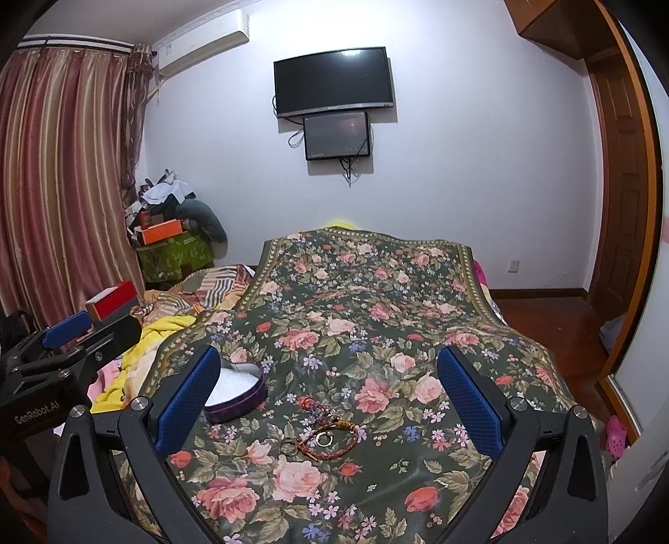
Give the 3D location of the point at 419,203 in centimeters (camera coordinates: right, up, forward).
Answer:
(58.7, 45.9, 150.6)

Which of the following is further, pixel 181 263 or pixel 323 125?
pixel 181 263

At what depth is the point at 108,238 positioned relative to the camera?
4.491 feet

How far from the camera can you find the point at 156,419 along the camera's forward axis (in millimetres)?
60

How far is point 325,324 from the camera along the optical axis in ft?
1.476

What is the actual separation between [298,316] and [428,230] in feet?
4.429

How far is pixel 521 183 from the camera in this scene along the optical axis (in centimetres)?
127.1

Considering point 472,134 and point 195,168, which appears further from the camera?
point 195,168

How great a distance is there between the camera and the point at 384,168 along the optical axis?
1.470 meters

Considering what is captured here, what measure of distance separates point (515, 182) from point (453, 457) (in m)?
1.771

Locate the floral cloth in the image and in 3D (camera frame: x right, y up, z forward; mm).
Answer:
(368,301), at (96, -57, 577)

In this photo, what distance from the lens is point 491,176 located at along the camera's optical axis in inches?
51.93

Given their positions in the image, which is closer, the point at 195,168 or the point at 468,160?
the point at 468,160

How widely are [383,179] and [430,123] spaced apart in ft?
1.597

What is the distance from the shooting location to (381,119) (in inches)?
53.09

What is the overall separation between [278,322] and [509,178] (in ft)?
5.532

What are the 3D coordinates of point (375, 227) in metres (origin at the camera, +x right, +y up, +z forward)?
(0.320, 0.316, 1.631)

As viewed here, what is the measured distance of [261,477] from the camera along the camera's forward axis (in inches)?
8.02
